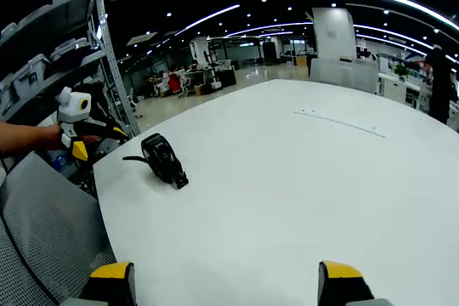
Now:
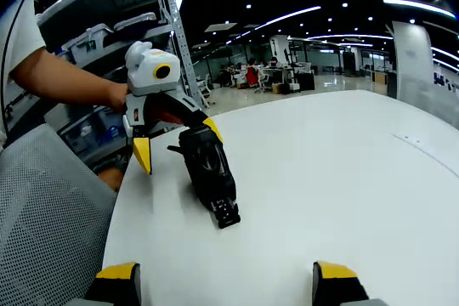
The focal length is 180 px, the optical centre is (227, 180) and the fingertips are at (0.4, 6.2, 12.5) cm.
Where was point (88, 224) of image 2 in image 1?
[84, 227]
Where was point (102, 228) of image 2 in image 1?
[97, 227]
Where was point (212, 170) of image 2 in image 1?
[167, 157]
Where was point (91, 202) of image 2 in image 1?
[82, 208]
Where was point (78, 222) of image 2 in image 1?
[76, 227]
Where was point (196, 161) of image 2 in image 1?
[156, 153]
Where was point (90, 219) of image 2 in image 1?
[84, 223]
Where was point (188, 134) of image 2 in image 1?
[148, 139]
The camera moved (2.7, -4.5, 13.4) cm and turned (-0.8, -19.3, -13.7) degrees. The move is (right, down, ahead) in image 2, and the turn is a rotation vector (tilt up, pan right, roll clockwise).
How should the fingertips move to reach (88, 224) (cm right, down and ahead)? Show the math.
Same point in image 1: (84, 227)
Lens distortion: noticeable, but triangulation still works here
Corrected for the turn = (84, 227) rotated by (0.8, 19.3, 13.7) degrees = (159, 194)
Shift in x = 159 - 88 = 71 px
Pixels from centre = 159 - 227 = -68 px
Depth = (focal length * move right - pixels from centre * move ahead) / shift = (180 * 2.7 - (-68) * 13.4) / 71 = (486 - (-911.2)) / 71 = 1397.2 / 71 = 19.7 cm
Right of the camera ≈ -20.0 cm
Down from the camera ≈ 6.4 cm
From the fingertips = (right, down, depth) - fingertips = (-20.0, 6.4, 19.7) - (0.4, 6.2, 12.5) = (-20.4, 0.2, 7.2) cm
Between the fingers? no
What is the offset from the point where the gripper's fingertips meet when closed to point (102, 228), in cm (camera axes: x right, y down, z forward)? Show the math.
Same point in image 1: (97, 227)
Lens distortion: too large to triangulate
Depth ≈ 22.4 cm
Right of the camera ≈ -19.5 cm
Down from the camera ≈ 7.4 cm
From the fingertips = (right, down, depth) - fingertips = (-19.5, 7.4, 22.4) - (0.4, 6.2, 12.5) = (-19.9, 1.2, 9.9) cm
Between the fingers? no
